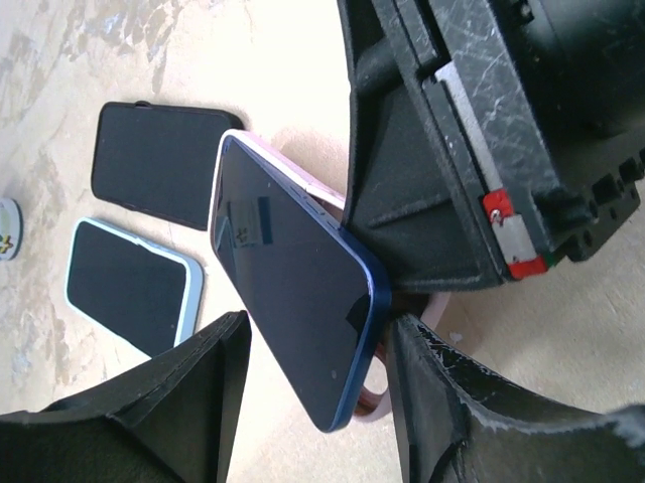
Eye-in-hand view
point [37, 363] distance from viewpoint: 41.4 cm
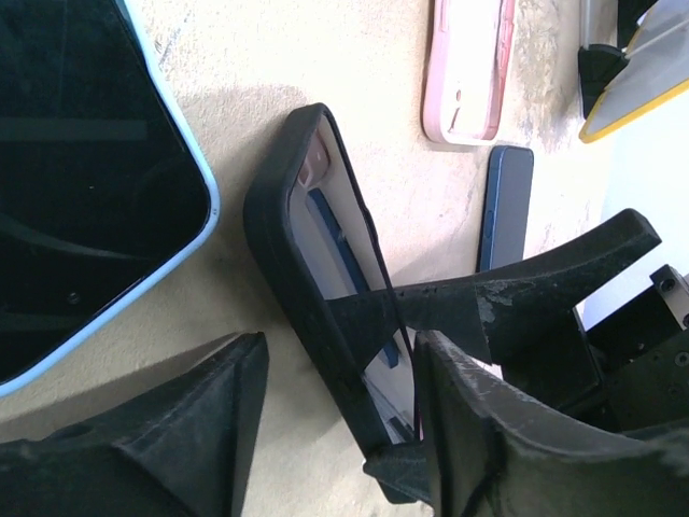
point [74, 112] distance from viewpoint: 9.8 cm
